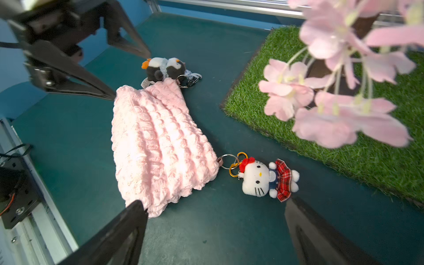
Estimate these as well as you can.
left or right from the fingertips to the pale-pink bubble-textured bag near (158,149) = left
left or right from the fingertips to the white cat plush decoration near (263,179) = right
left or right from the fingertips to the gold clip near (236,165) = right
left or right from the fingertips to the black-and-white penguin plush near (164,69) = left
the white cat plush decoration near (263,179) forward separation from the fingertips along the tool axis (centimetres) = 13.2
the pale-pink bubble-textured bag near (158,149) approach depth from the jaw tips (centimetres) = 17.5
